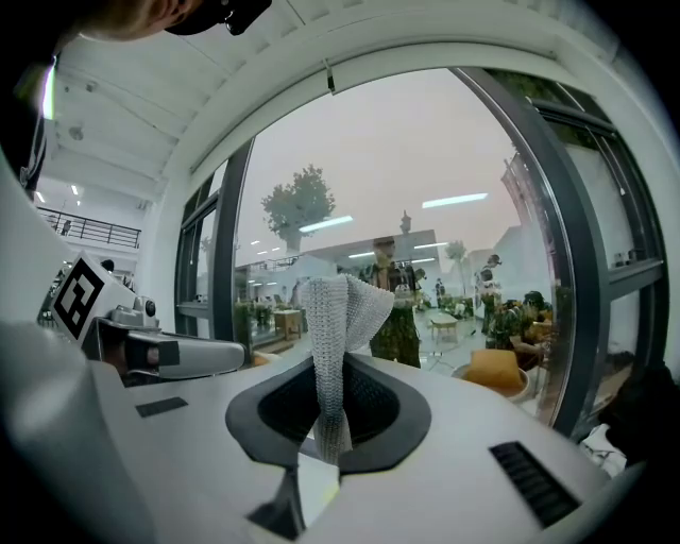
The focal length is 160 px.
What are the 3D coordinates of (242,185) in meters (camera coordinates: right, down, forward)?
(-0.687, -0.622, 0.977)

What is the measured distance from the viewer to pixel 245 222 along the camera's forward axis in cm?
98.8

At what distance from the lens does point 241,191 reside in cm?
97.2

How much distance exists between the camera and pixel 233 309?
858mm

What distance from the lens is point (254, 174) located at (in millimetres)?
1028

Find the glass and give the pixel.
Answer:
(447, 191)

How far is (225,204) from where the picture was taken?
0.86 meters

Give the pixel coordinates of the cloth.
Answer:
(337, 313)

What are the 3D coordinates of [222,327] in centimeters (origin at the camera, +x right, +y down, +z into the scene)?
(-66.1, 32.2, 77.6)

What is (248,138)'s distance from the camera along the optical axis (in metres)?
0.76

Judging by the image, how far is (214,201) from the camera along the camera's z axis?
92.4 centimetres

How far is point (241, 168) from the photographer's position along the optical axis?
96.3 centimetres
